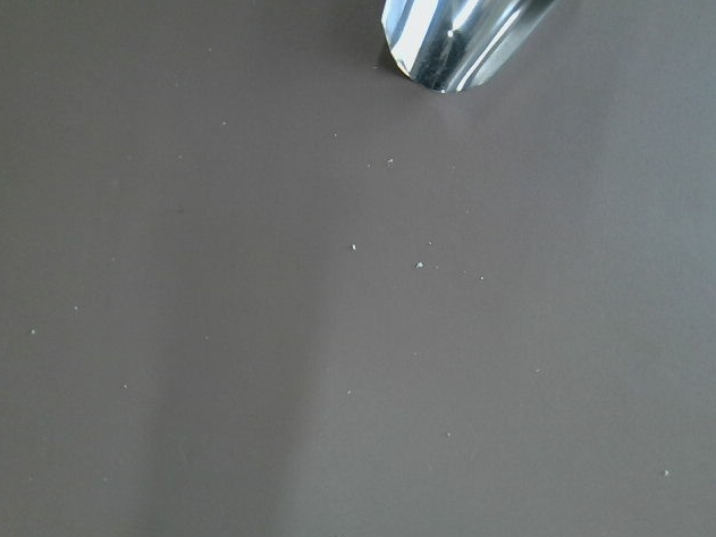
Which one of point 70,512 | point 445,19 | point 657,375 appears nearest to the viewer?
point 445,19

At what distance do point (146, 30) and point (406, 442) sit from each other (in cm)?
29.0

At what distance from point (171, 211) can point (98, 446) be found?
0.154 metres

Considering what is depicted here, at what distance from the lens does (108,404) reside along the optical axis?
1.065 feet

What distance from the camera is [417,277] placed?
0.309 meters

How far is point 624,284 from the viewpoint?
0.302 m

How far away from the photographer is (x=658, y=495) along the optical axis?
0.308 metres

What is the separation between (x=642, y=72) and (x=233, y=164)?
0.788 feet

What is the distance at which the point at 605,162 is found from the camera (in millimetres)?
299

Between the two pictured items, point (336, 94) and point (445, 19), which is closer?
point (445, 19)

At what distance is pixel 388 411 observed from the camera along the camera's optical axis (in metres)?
0.315

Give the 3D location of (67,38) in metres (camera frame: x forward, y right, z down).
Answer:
(0.313, -0.174, -0.138)

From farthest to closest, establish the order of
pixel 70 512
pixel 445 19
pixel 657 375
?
pixel 70 512 > pixel 657 375 > pixel 445 19

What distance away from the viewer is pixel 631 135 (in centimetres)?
29.8

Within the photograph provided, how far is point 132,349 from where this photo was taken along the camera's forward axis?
32.2 centimetres

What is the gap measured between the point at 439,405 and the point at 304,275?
11.2 centimetres

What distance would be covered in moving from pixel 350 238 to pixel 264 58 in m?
0.117

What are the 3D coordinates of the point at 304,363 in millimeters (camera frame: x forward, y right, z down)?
(316, -32, 57)

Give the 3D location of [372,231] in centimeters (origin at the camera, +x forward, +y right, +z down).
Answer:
(30.9, 0.9, -2.2)

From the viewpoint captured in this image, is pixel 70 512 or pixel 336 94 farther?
pixel 70 512

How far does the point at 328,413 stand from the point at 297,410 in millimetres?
19

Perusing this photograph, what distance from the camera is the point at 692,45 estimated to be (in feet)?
0.960
